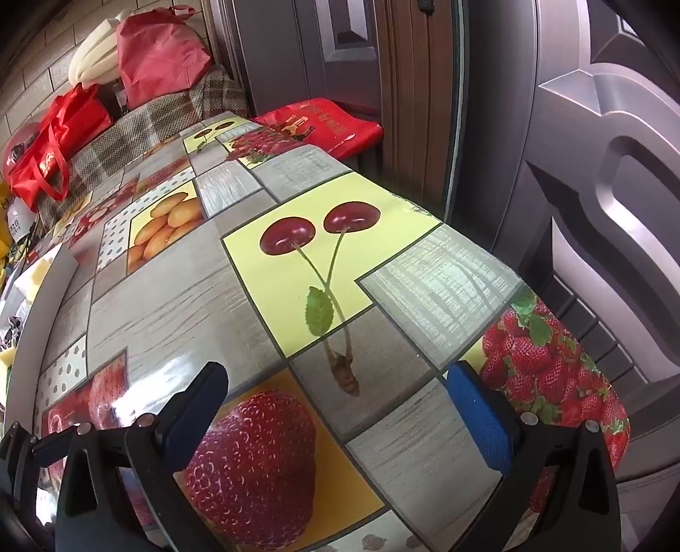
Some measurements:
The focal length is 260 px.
[request] How far is it from the point at 455,311 over to the point at 303,276? Give it in centimetres. Just the number.
[reply] 8.7
[request] Any plaid cover in view?
[reply] Yes.
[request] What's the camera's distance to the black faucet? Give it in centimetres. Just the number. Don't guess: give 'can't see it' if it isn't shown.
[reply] can't see it
[request] Give a pixel on a red bag, and its distance along the optical axis in centimetres. Don't guess: give 'can't see it' if it isn't shown.
[reply] 322,123, 54.9 centimetres
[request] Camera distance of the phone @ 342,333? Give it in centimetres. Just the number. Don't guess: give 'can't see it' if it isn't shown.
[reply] can't see it
